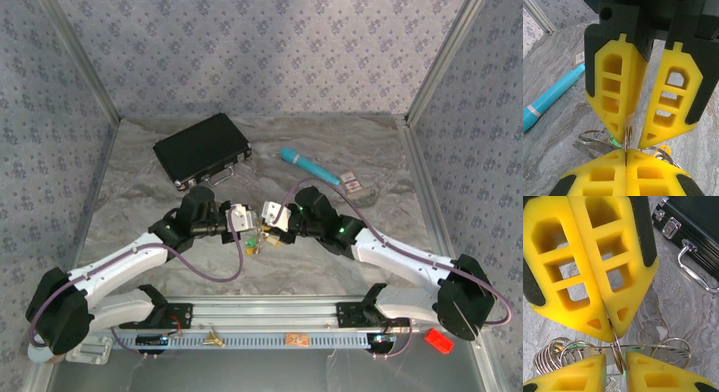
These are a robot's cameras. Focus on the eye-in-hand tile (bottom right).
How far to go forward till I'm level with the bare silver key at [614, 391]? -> About 0.092 metres
